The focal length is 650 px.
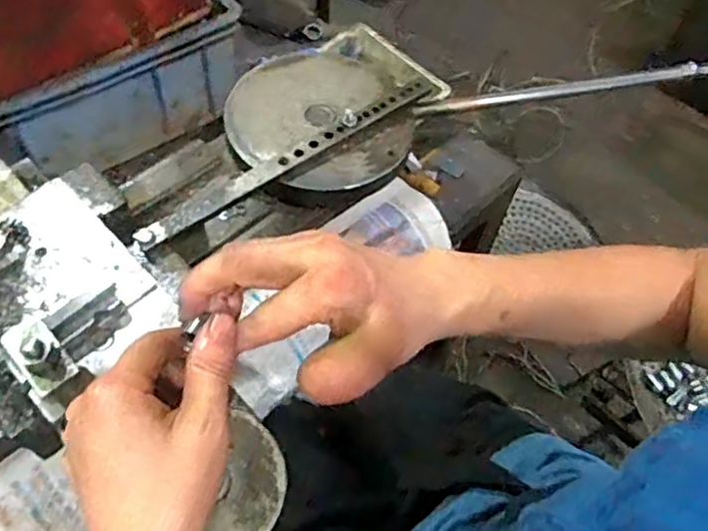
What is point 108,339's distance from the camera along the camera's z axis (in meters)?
0.454

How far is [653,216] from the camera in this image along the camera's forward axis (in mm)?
1971

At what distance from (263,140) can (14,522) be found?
0.412 metres

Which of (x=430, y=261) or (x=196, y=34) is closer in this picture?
(x=430, y=261)

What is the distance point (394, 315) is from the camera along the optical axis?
1.025 feet

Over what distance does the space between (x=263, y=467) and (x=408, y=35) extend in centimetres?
191.5

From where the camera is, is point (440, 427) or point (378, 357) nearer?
point (378, 357)

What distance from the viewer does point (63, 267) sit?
487 mm

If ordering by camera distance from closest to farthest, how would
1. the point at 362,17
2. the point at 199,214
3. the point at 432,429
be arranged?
the point at 199,214 < the point at 432,429 < the point at 362,17

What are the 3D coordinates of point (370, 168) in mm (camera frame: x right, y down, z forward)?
(16, -94, 630)

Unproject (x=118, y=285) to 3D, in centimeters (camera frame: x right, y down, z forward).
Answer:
(-17.3, 1.5, 47.7)

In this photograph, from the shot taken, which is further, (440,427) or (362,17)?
(362,17)

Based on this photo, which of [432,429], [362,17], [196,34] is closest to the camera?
[432,429]

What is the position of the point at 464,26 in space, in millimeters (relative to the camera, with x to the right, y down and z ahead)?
(385, -830, 2258)

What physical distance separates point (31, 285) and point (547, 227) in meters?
1.429

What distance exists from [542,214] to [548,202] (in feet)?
0.113

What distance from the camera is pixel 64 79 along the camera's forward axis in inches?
26.38

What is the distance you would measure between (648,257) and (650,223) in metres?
1.728

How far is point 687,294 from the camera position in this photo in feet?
1.277

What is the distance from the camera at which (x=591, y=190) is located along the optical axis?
1.955 metres

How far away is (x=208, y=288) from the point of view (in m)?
0.312

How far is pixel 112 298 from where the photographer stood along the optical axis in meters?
0.460

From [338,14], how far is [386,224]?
5.469 ft
